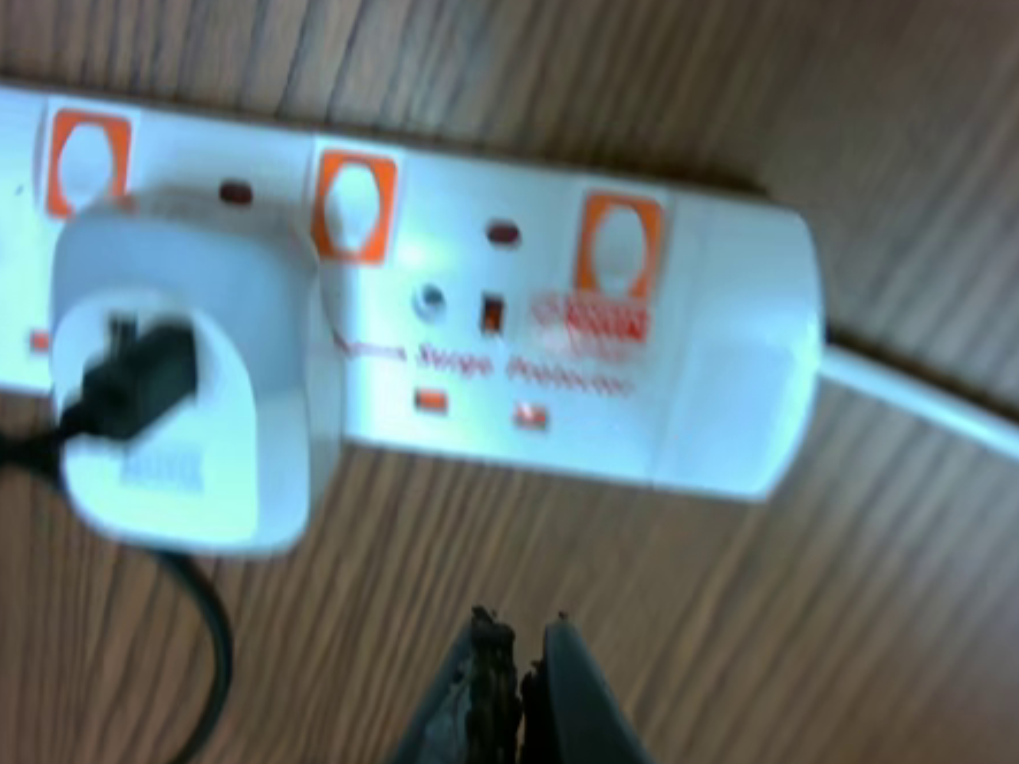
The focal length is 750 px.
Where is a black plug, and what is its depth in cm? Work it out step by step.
Location: (139, 380)
Endpoints: (111, 355), (156, 417)
Size in pixels = √((156 − 111)² + (417 − 355)²) = 77 px
Physical size ≈ 1.1 cm
Depth = focal length × physical size ÷ size in pixels = 750 × 1.1 ÷ 77 = 10.7 cm
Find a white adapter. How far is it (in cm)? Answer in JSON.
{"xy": [169, 258], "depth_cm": 12.6}
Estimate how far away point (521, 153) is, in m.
0.17
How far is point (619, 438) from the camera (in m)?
0.17
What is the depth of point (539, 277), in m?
0.16
